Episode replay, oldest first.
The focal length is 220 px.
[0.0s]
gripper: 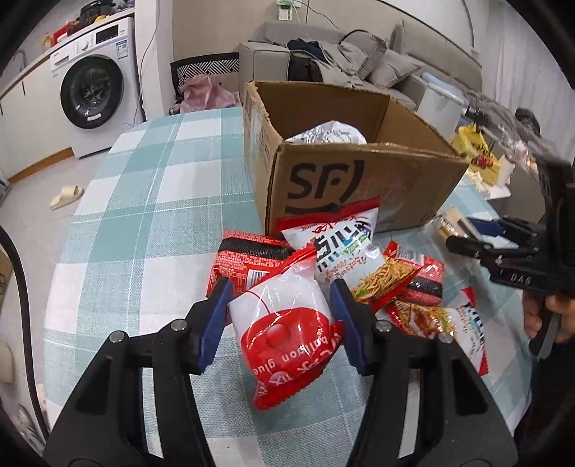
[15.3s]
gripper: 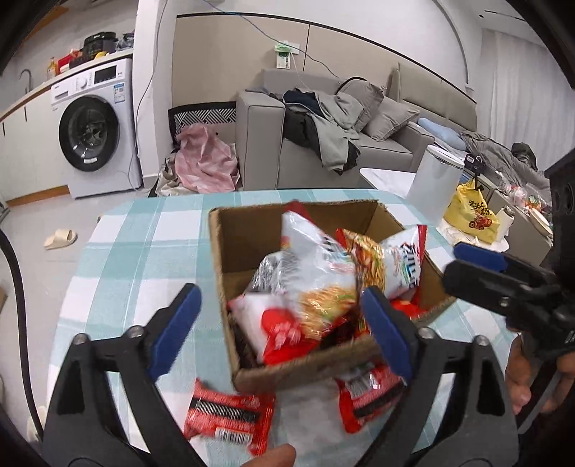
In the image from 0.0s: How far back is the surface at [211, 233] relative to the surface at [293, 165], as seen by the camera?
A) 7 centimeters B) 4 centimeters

A

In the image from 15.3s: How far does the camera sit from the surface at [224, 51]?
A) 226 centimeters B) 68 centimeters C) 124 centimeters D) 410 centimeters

C

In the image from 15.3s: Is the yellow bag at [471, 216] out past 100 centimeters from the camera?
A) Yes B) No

B

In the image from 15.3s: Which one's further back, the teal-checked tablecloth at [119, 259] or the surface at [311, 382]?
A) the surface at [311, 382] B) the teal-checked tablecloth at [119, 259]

B

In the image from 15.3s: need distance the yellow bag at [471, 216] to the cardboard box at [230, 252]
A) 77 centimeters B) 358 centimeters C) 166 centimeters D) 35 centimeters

A

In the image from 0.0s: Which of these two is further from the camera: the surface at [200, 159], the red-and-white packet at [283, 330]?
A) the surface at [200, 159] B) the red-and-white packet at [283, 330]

A

